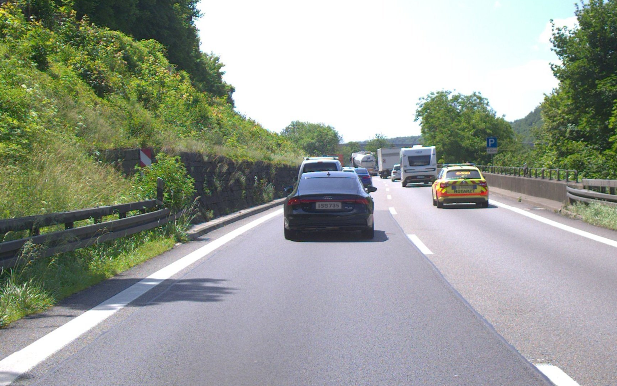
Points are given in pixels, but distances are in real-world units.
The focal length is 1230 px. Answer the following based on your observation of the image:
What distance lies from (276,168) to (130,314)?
4239 centimetres

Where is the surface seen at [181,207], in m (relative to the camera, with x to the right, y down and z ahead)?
(-2.66, 0.29, 25.65)

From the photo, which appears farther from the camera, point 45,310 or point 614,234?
point 614,234

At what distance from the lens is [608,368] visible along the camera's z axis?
944 cm

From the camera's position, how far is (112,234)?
1923 cm

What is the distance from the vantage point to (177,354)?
32.8 feet

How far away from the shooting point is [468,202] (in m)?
42.0

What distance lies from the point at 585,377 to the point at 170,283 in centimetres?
806

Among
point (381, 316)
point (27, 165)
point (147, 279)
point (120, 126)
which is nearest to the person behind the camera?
point (381, 316)

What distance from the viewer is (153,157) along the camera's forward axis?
90.8ft

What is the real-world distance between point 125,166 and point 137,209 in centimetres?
513

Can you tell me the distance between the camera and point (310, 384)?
8572 mm

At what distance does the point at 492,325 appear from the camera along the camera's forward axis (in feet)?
38.8

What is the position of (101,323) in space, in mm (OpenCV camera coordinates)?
(-2015, 1261, 11965)

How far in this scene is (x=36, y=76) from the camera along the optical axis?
87.9 ft

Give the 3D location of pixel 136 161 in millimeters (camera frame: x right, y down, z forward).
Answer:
(-3868, -690, 27555)

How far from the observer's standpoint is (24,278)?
13.4 m

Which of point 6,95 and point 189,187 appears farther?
point 189,187

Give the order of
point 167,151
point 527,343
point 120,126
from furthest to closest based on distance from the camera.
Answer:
point 120,126
point 167,151
point 527,343

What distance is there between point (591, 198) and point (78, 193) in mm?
18504

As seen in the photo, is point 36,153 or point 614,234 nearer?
point 36,153

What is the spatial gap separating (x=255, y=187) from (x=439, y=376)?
3410cm

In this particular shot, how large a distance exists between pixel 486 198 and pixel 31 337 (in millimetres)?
32121
